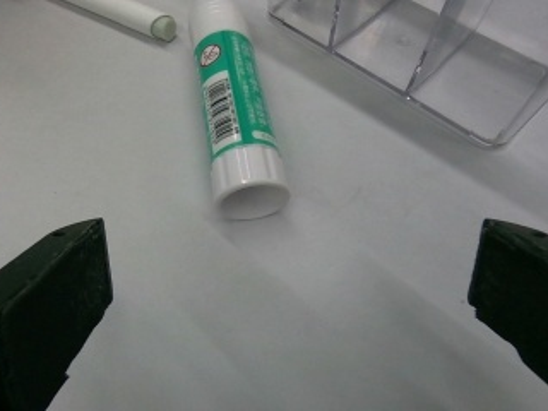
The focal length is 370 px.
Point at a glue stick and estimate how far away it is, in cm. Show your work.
Pixel: (238, 110)
Edge pixels: (205, 113), (264, 103)
Size in the image = sqrt((264 - 205)^2 + (113 - 103)^2) = 60 px
Physical size: about 2.1 cm
Depth = focal length * physical size / size in the image = 370 * 2.1 / 60 = 12.9 cm
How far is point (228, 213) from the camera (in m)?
0.129
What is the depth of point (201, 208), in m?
0.138
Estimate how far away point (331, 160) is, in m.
0.147
